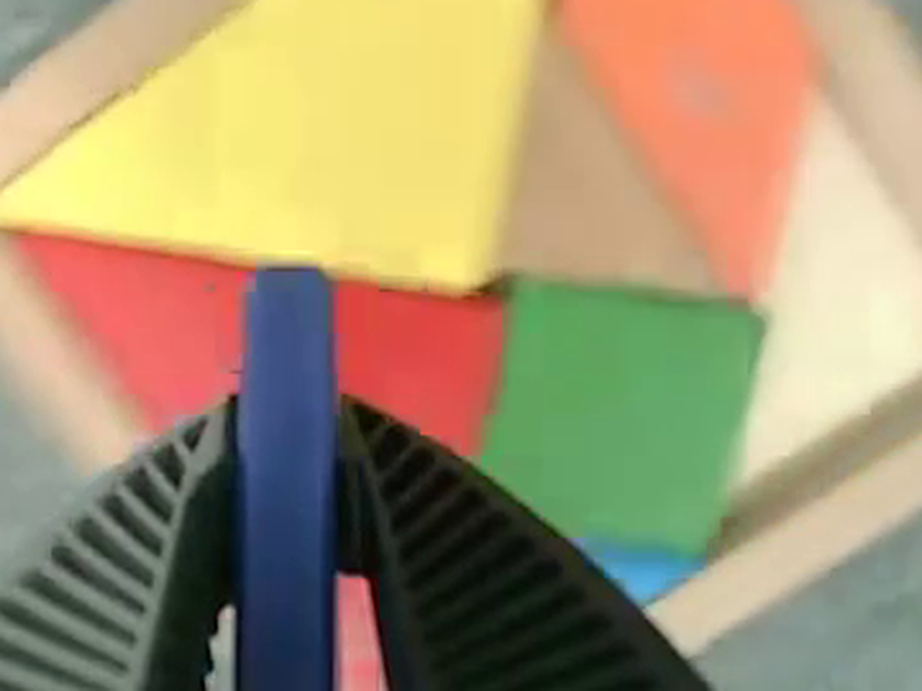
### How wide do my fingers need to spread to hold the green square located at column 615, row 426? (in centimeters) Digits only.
3.0

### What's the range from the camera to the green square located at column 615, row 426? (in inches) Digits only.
5.7

